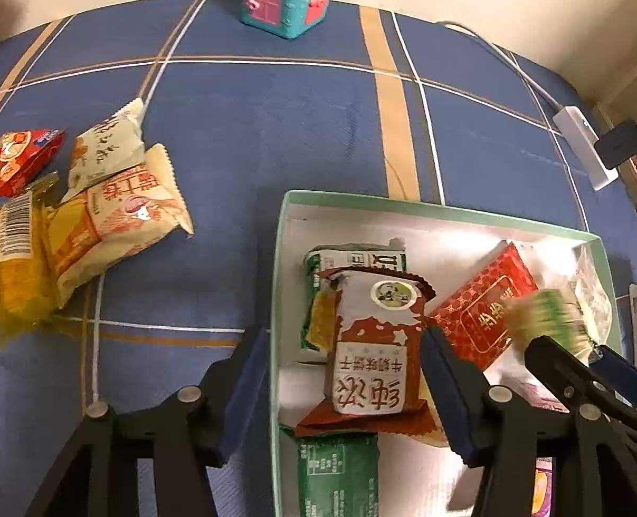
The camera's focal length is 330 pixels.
[request] Compute the depth of the brown-and-white biscuit pack in camera coordinates. Answer in centimetres.
[reply] 13.5 cm
[request] Which is farther from the spot the photo was taken from, the point at (393, 421) or the point at (92, 151)?
[reply] the point at (92, 151)
[request] Where in the image can you see the green-rimmed white box?
[reply] (438, 209)
